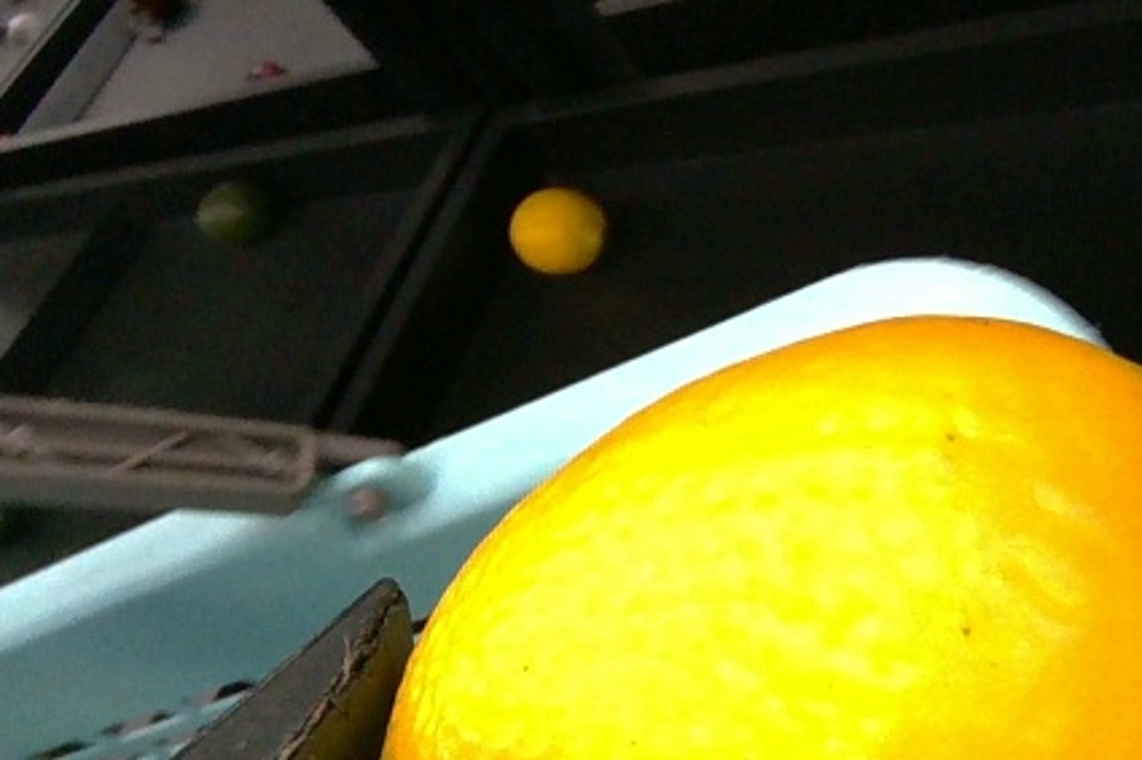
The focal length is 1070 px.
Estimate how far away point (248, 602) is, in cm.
20.0
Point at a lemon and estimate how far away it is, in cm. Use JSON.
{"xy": [834, 721], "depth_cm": 6.4}
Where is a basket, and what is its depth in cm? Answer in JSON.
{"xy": [189, 586], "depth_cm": 19.6}
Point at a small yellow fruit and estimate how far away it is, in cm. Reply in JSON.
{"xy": [560, 226], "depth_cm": 83.2}
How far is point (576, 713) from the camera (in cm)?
6.9
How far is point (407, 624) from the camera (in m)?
0.10
